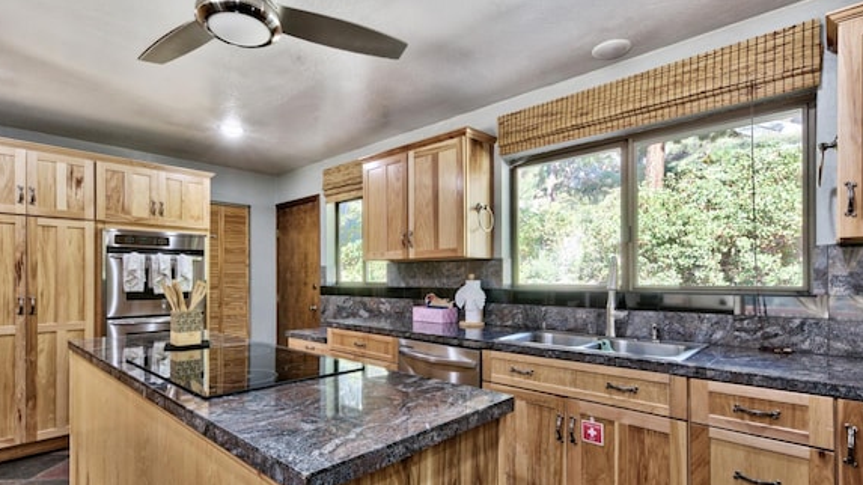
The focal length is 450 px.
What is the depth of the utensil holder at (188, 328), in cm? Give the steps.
Endpoints: (186, 310), (186, 346)
Actual size ≈ 15.0 cm
Apparent size = 346 - 310 = 36 px
Distance from the camera = focal length × actual size / apparent size = 450 × 15.0 / 36 = 187.5 cm
